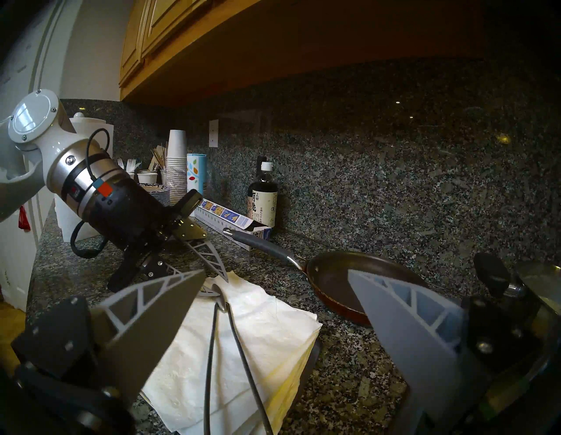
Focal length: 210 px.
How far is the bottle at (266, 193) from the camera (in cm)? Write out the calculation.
Physical span ≈ 7.0 cm
Edges: (251, 192), (277, 195)
Span in the image = √((277 - 251)² + (195 - 192)²) = 26 px
Distance from the camera = focal length · physical span / span in the image = 210 · 7.0 / 26 = 56.5 cm
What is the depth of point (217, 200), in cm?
93.1
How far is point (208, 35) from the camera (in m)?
0.372
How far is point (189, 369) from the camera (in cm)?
15.7
